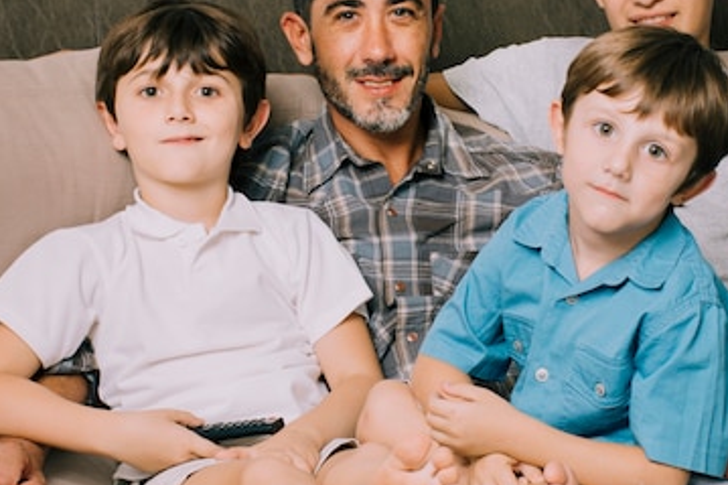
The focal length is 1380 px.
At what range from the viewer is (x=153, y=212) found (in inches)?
62.8

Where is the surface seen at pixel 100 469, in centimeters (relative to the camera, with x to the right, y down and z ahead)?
(-29, 25, 158)

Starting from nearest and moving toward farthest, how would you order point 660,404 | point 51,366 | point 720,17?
point 660,404 < point 51,366 < point 720,17

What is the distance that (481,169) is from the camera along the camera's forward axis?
180 cm

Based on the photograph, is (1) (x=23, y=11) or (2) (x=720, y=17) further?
(2) (x=720, y=17)

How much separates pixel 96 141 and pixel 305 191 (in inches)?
10.5

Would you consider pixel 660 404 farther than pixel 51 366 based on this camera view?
No

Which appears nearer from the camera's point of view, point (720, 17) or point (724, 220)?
point (724, 220)

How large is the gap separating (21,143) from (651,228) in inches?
28.8

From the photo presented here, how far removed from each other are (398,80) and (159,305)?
43 centimetres

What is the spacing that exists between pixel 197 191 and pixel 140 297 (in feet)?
0.47

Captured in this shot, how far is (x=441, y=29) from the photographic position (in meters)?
1.89

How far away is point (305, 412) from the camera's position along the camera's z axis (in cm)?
152

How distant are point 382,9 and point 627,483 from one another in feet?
2.46

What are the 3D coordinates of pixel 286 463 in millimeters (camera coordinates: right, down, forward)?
(-73, 210, 1326)

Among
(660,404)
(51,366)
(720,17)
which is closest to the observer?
(660,404)

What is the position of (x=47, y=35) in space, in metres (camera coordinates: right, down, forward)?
(-0.41, -0.27, 1.82)

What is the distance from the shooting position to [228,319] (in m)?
1.56

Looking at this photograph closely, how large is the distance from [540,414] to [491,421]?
0.08 m

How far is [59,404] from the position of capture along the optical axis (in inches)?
57.3

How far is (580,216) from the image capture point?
132cm

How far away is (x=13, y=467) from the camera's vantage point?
1.41 meters

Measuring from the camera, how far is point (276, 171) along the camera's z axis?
5.72 feet
